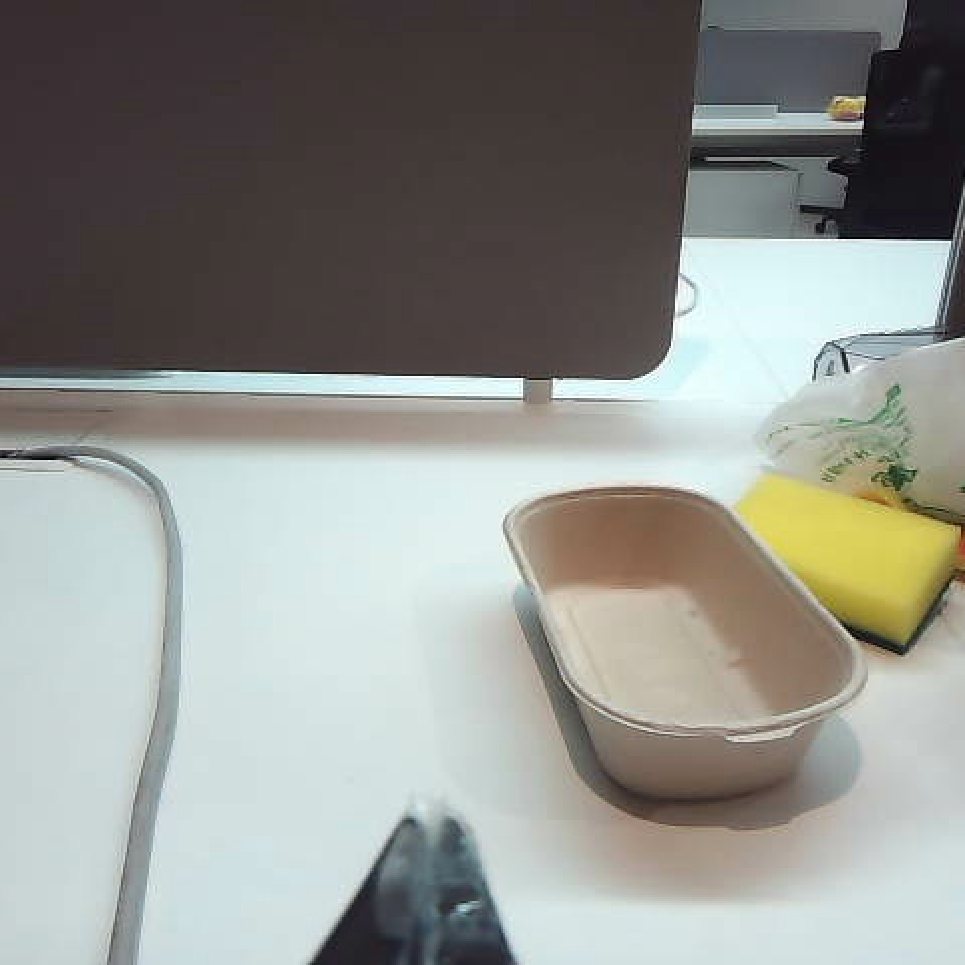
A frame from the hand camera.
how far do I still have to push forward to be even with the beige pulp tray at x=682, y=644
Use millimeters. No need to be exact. 249 millimetres
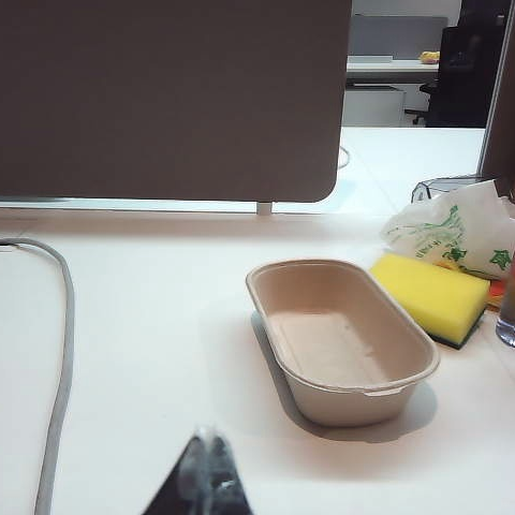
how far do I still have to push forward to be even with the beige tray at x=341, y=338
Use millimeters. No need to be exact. 256 millimetres
